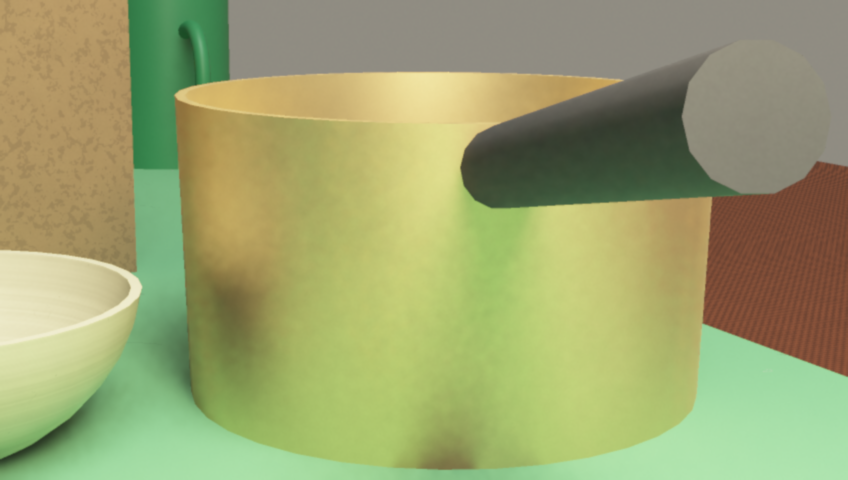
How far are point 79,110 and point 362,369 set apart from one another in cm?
26.4

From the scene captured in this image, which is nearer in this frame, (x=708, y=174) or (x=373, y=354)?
(x=708, y=174)

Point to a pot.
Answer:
(453,289)

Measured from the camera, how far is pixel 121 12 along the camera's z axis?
23.18 inches

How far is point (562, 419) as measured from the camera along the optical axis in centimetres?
38.1

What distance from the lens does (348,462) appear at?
1.251ft

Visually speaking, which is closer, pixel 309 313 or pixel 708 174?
pixel 708 174

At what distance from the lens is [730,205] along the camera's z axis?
201.67 inches

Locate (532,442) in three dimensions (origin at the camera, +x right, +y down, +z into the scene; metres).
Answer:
(0.030, 0.056, 0.379)

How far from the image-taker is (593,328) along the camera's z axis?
37.8 cm

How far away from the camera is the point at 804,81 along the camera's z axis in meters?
0.194

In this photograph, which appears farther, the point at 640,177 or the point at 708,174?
the point at 640,177

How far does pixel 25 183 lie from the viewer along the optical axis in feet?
1.897

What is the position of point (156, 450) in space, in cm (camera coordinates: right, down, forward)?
(-7.6, 5.9, 39.0)

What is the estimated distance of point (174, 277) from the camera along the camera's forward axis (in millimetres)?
603

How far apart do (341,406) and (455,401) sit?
0.032 meters

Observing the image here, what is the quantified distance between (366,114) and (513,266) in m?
0.166

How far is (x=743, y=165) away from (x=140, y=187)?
683 millimetres
